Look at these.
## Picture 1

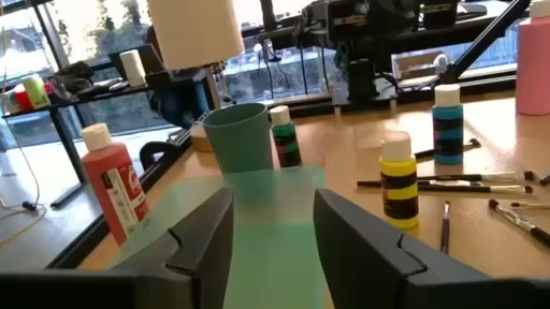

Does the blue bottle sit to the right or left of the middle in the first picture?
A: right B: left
A
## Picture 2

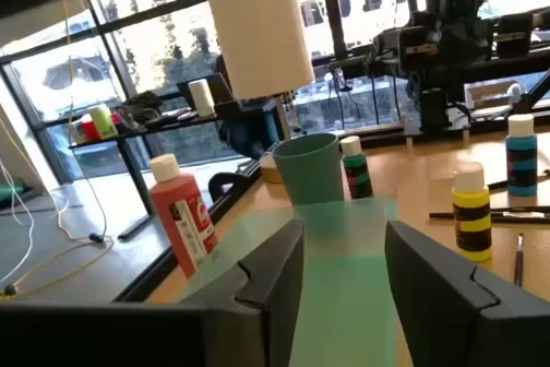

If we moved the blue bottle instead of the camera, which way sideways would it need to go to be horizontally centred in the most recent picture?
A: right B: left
B
